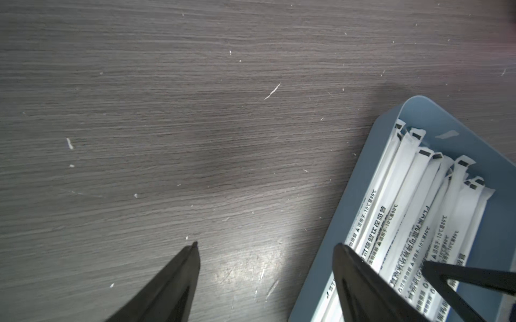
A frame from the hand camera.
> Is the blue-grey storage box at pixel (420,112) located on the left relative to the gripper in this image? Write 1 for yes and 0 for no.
0
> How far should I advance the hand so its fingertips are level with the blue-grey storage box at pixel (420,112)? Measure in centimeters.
Approx. 12.6 cm.
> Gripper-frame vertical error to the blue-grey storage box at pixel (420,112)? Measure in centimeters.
Up: 4.1 cm.
